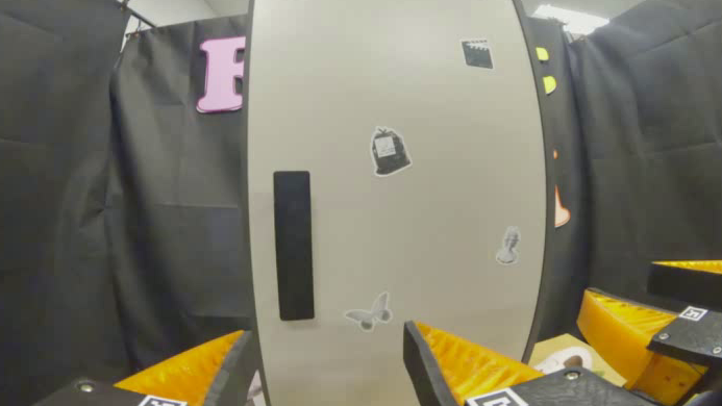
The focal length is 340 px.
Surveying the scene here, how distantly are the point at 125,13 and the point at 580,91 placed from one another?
1.871m

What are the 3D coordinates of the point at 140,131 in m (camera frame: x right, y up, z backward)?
(-0.759, 0.259, -0.942)

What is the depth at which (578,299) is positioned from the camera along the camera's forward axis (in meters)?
0.921

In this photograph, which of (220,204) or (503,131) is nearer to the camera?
(503,131)

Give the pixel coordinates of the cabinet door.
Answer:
[389, 193]

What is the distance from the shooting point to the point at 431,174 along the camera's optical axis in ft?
1.256

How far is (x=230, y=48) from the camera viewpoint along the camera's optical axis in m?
1.039

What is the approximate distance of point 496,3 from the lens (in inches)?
15.61

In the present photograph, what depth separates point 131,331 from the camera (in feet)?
2.938

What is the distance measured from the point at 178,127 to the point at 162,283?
61.2 cm

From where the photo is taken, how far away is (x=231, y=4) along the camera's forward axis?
7.712ft

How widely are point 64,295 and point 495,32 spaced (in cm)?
127.5

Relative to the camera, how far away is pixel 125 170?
3.034 feet

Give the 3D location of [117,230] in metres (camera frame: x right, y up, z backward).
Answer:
(-0.812, -0.140, -0.911)

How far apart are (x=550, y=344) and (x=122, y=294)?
4.679ft

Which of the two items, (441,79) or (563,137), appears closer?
(441,79)

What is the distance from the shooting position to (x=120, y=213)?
3.004 ft

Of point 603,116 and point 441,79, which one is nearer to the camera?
point 441,79
